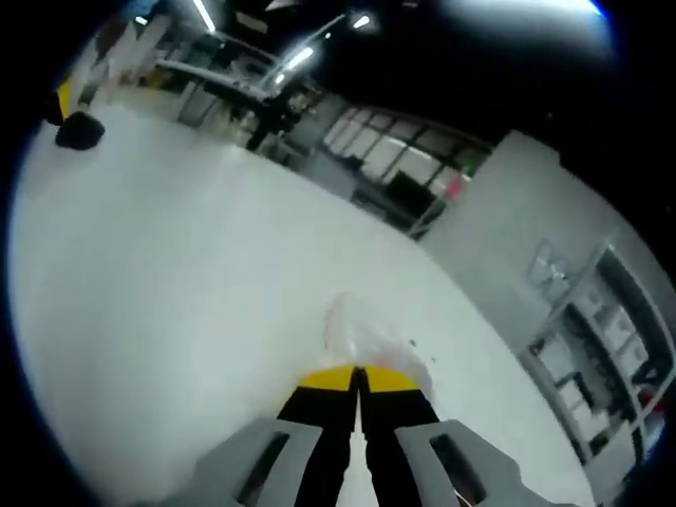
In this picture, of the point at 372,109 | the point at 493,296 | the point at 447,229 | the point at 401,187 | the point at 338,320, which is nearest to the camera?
the point at 338,320

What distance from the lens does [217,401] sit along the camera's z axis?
0.079 m

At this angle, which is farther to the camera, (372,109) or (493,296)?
(372,109)

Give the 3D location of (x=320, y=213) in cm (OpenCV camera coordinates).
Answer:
(-6.0, -9.0, 40.5)

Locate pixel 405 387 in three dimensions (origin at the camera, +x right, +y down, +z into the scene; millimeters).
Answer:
(22, 54, 84)

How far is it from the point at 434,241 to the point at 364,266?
2.297 metres

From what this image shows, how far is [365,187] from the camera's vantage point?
2.001 meters

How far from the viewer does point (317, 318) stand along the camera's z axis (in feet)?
0.595

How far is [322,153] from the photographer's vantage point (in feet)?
7.533

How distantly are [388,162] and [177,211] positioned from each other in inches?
171.61

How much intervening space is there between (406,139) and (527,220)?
288.6 centimetres

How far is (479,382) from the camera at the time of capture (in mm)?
268

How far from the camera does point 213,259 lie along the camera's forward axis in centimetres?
15.0

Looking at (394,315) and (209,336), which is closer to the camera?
(209,336)

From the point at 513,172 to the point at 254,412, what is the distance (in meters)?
2.814

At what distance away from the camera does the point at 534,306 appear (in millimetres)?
793

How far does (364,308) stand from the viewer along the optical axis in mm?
233

